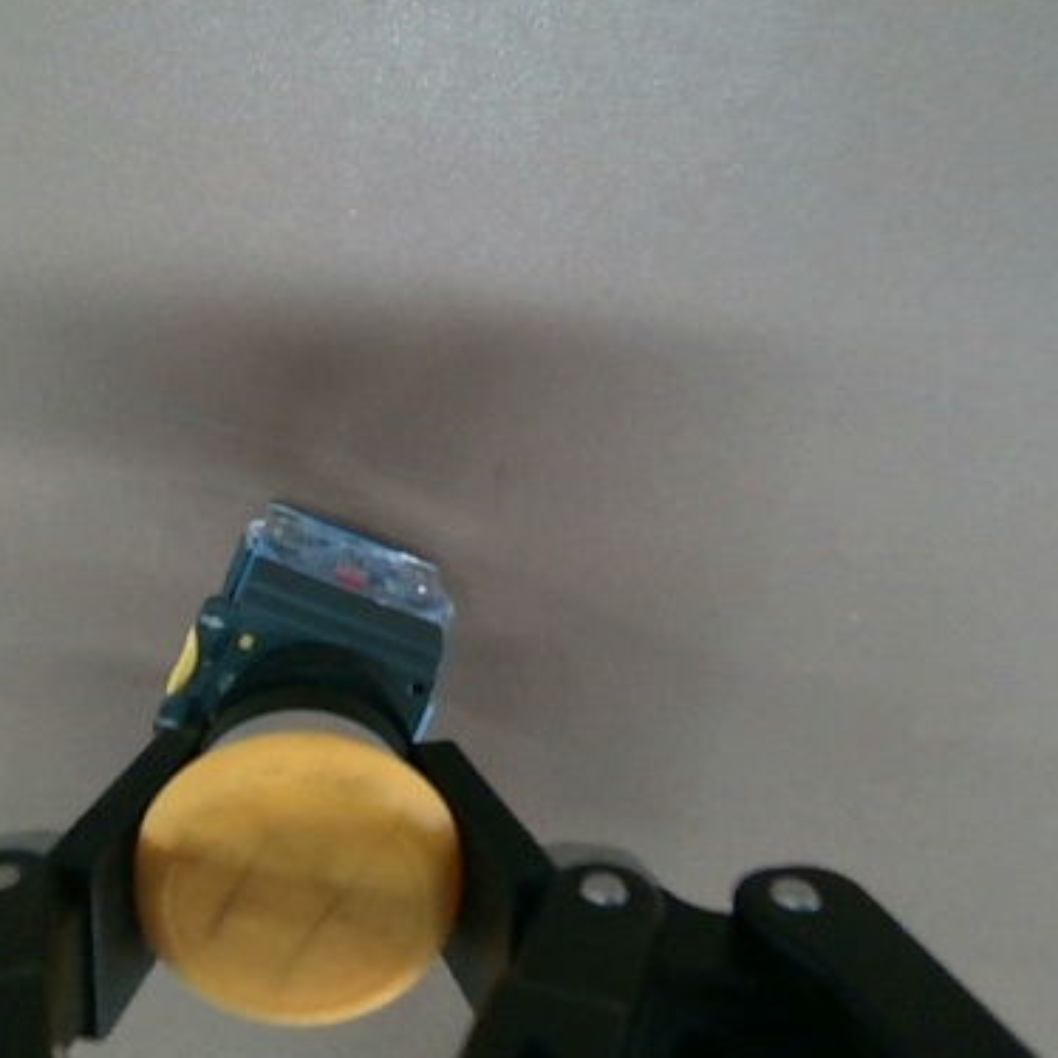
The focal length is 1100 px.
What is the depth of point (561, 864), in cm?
11.8
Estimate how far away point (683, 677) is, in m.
0.208
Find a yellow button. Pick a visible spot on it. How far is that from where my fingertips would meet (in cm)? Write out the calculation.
Where the fingertips would meet: at (316, 793), depth ≈ 16.4 cm
Yellow button: at (298, 855), depth ≈ 12.0 cm
Forward = object depth - fingertip depth = 12.0 - 16.4 = -4.4 cm
Right of the fingertips ≈ 0.1 cm
Down from the fingertips ≈ -0.9 cm
Distance = √(forward² + right² + down²) = √((-4.4)² + 0.1² + (-0.9)²) = 4.5 cm
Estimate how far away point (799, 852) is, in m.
0.214
